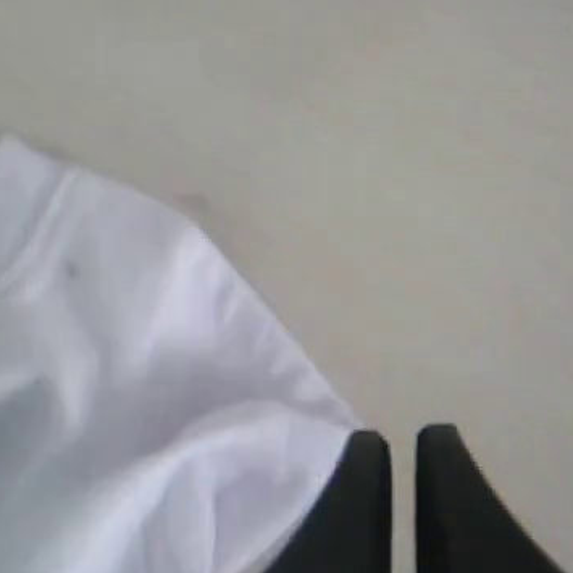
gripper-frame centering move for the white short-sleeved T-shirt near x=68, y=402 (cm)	left: 8.6, down: 2.9
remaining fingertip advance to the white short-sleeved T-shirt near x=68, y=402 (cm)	8.0
